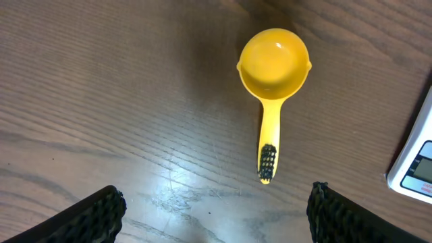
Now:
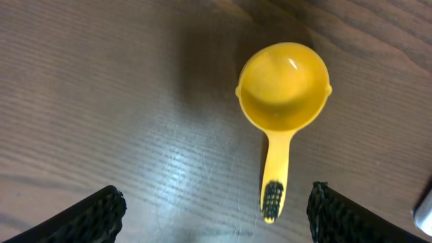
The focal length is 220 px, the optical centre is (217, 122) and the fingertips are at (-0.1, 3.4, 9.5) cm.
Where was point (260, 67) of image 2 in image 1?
[256, 48]
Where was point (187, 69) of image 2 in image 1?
[198, 53]
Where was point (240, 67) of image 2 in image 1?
[240, 50]
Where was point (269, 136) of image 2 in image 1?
[263, 103]
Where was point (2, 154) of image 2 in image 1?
[42, 124]
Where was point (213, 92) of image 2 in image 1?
[217, 72]
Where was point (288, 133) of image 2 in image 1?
[279, 101]
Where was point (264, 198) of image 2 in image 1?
[261, 160]
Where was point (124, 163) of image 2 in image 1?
[143, 131]
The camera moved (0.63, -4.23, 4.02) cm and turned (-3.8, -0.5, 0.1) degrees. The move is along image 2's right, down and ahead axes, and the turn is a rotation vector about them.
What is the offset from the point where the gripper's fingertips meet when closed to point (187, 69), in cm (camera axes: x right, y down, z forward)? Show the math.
In image 1: (198, 53)
Lens distortion: small
Corrected for the turn = (198, 53) rotated by (3.8, 0.5, -0.1) degrees = (199, 37)
Shift in y = 37 - 69 = -32 px
Pixels from centre = 37 - 122 = -85 px
Depth = (focal length · move down - pixels from centre · move ahead) / shift = (220 · (-4.23) - (-85) · 4.02) / (-32) = (-930.6 - (-341.7)) / (-32) = -588.9 / (-32) = 18.4 cm
Right of the camera = (x - centre x) · depth / focal length = (187 - 217) · 18.4 / 220 = -2.5 cm
Down from the camera = (y - centre y) · depth / focal length = (69 - 122) · 18.4 / 220 = -4.4 cm
From the fingertips = (right, down, depth) - fingertips = (-2.5, -4.4, 18.4) - (-0.1, 3.4, 9.5) = (-2.4, -7.8, 8.9) cm
Between the fingers? no
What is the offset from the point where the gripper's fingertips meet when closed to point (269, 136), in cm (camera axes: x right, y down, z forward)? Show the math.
In image 1: (263, 103)
Lens distortion: small
Corrected for the turn = (263, 103) rotated by (3.8, 0.5, -0.1) degrees = (265, 88)
Shift in y = 88 - 136 = -48 px
Pixels from centre = 88 - 122 = -34 px
Depth = (focal length · move down - pixels from centre · move ahead) / shift = (220 · (-4.23) - (-34) · 4.02) / (-48) = (-930.6 - (-136.68)) / (-48) = -793.92 / (-48) = 16.5 cm
Right of the camera = (x - centre x) · depth / focal length = (269 - 217) · 16.5 / 220 = 3.9 cm
Down from the camera = (y - centre y) · depth / focal length = (136 - 122) · 16.5 / 220 = 1.1 cm
From the fingertips = (right, down, depth) - fingertips = (3.9, 1.1, 16.5) - (-0.1, 3.4, 9.5) = (4.0, -2.3, 7.0) cm
Between the fingers? no
